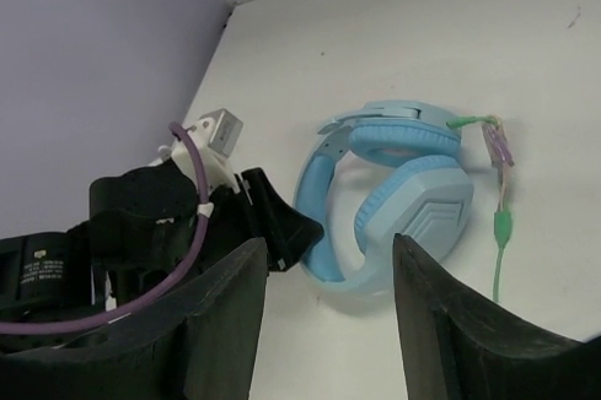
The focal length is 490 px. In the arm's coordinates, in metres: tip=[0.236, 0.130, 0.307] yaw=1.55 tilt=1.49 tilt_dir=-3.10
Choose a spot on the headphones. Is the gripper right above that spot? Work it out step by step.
Headphones: pixel (422, 203)
Going straight down, the gripper lands at: (572, 391)
Gap right in the image ≈ -0.057 m
Gap up in the image ≈ 0.132 m
Image right, in the arm's axes = (cos(yaw), sin(yaw)) = (cos(1.55), sin(1.55)) = (0.021, 1.000)
Image up, in the arm's axes = (-sin(yaw), cos(yaw)) = (-1.000, 0.021)
Move = gap right × image right + gap up × image up = -0.057 × (0.021, 1.000) + 0.132 × (-1.000, 0.021) = (-0.133, -0.054) m
New position = tip + move = (0.236, 0.130) + (-0.133, -0.054) = (0.103, 0.076) m
Distance to move = √((-0.133)² + (-0.054)²) = 0.144 m
Lined up (within 0.02 m)? 0.144 ≥ 0.02, so no
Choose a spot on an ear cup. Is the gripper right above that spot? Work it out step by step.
Ear cup: pixel (388, 142)
Going straight down, the gripper lands at: (572, 391)
Gap right in the image ≈ -0.085 m
Gap up in the image ≈ 0.207 m
Image right, in the arm's axes = (cos(yaw), sin(yaw)) = (cos(1.55), sin(1.55)) = (0.021, 1.000)
Image up, in the arm's axes = (-sin(yaw), cos(yaw)) = (-1.000, 0.021)
Move = gap right × image right + gap up × image up = -0.085 × (0.021, 1.000) + 0.207 × (-1.000, 0.021) = (-0.209, -0.081) m
New position = tip + move = (0.236, 0.130) + (-0.209, -0.081) = (0.027, 0.049) m
Distance to move = √((-0.209)² + (-0.081)²) = 0.224 m
Lined up (within 0.02 m)? 0.224 ≥ 0.02, so no
